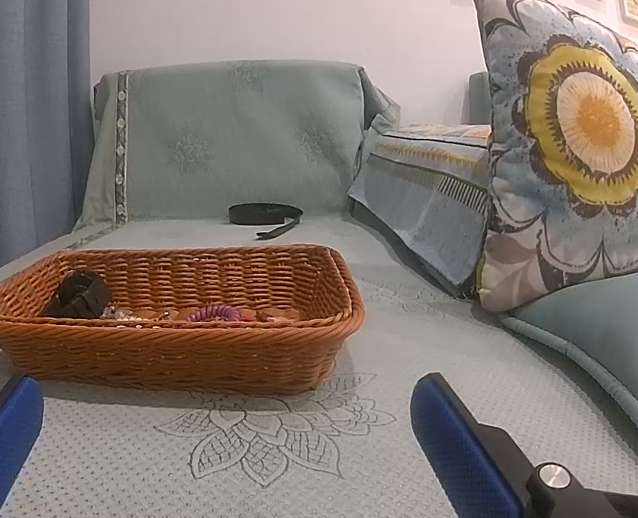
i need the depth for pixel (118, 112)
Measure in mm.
1162 millimeters.

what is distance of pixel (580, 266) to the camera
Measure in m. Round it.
0.41 meters.

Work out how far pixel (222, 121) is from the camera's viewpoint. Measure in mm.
1194 millimeters.

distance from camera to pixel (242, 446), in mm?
246 millimeters.

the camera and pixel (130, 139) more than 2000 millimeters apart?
No.

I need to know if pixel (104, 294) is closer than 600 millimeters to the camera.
Yes.

